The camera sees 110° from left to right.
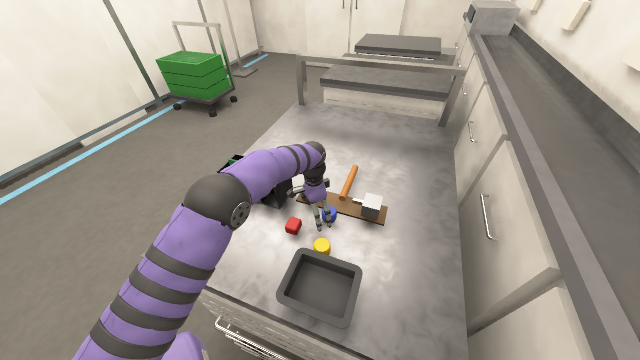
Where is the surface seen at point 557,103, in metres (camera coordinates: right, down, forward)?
(1.207, -0.389, 1.162)

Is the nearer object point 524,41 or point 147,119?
point 524,41

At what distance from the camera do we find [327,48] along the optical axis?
15.801 feet

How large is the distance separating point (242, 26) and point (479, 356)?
5729mm

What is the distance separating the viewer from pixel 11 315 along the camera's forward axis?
1.392 meters

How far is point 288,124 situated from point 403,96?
999 millimetres

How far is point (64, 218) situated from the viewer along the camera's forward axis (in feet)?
6.321

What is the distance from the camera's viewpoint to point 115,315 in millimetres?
273

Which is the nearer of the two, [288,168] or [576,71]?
[288,168]

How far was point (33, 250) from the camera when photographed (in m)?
1.712

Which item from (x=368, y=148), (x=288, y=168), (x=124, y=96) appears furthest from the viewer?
(x=124, y=96)

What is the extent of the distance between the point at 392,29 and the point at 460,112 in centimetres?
298.4

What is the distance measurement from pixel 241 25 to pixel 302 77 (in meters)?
4.214

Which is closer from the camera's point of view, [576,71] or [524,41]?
[576,71]

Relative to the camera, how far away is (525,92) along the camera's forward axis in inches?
49.76

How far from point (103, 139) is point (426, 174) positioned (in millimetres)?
3633

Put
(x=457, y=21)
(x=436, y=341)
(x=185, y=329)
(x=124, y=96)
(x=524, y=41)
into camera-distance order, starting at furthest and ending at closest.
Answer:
1. (x=457, y=21)
2. (x=124, y=96)
3. (x=524, y=41)
4. (x=185, y=329)
5. (x=436, y=341)

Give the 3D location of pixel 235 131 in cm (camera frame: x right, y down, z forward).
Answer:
(-106.2, -60.9, 287.2)

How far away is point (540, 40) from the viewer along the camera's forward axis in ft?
5.820

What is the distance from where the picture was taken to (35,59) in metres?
2.195

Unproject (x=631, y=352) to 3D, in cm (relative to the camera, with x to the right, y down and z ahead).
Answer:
(57.7, 32.0, 42.4)

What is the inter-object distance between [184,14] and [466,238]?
4566 mm

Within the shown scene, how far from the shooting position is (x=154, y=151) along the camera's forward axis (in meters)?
2.599
